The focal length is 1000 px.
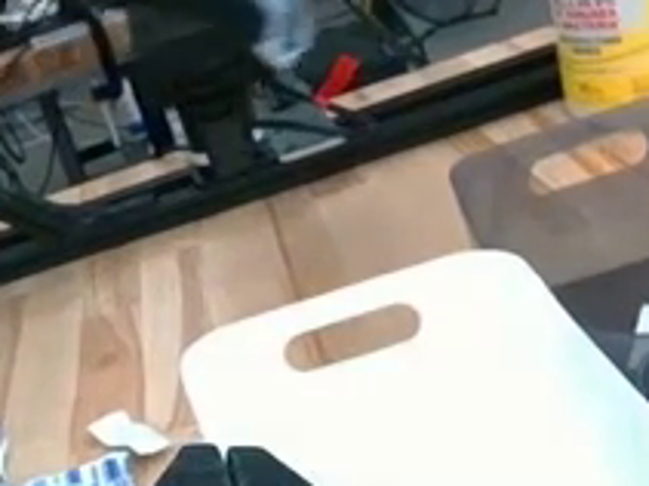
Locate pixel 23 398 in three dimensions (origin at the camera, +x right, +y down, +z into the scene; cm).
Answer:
(-18.1, 9.3, 57.7)

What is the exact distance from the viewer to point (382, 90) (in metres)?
0.857

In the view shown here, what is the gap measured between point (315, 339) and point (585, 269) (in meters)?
0.188

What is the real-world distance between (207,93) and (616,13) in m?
0.278

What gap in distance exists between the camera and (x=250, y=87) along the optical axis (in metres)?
0.767

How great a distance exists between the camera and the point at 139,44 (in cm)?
71.5

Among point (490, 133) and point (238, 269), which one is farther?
point (490, 133)

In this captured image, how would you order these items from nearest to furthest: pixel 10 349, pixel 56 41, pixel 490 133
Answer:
pixel 10 349 → pixel 490 133 → pixel 56 41

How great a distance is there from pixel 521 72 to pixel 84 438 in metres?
0.463

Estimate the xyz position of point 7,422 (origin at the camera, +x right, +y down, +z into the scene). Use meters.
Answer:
(-0.184, 0.104, 0.554)

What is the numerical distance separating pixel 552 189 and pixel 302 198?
258 mm

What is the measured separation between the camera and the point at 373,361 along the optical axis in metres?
0.420

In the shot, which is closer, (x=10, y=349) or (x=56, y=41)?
(x=10, y=349)

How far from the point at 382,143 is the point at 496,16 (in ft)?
10.181

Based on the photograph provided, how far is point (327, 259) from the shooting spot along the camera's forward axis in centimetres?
64.3

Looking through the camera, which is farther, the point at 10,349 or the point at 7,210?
the point at 7,210

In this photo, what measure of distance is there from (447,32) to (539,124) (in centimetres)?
307.1

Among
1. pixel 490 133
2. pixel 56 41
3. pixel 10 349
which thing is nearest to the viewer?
pixel 10 349

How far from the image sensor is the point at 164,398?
0.535m

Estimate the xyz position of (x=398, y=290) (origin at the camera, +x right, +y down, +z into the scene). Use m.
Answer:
(0.028, 0.020, 0.411)

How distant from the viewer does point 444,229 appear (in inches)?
25.17

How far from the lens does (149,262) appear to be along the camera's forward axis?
71.9cm

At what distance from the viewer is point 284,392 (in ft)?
1.357
